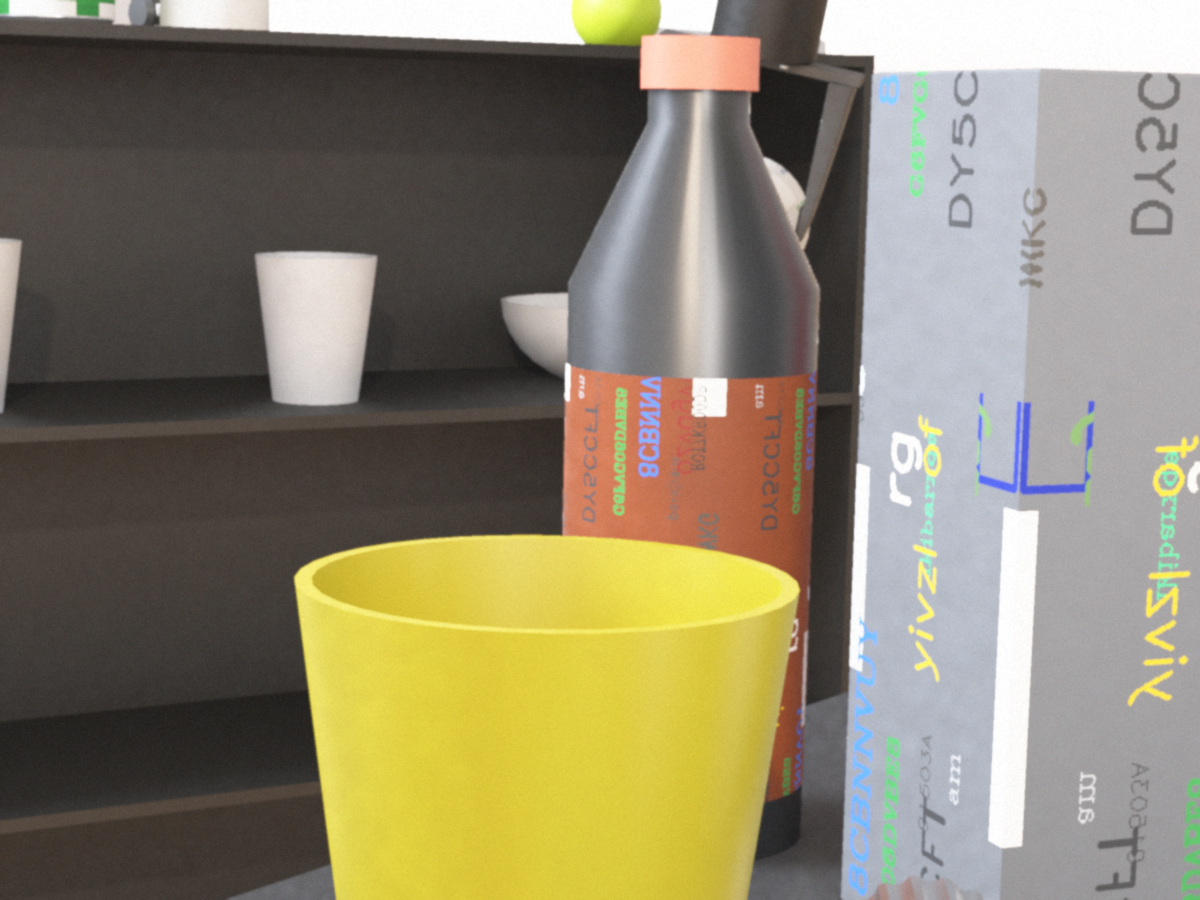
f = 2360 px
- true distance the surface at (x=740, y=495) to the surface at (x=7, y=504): 94 centimeters
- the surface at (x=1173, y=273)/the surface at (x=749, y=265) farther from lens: the surface at (x=749, y=265)
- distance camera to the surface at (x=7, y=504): 144 centimeters
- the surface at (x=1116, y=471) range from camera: 50 centimeters
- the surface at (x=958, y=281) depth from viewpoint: 51 centimeters
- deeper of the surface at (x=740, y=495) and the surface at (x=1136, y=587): the surface at (x=740, y=495)
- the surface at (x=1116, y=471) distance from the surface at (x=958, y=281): 5 centimeters
